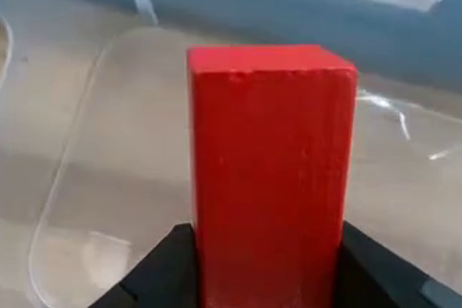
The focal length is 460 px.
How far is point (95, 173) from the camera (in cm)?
19.0
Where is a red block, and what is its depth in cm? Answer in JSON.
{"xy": [271, 151], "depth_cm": 8.4}
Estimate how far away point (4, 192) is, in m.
0.19
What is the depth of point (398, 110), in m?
0.19
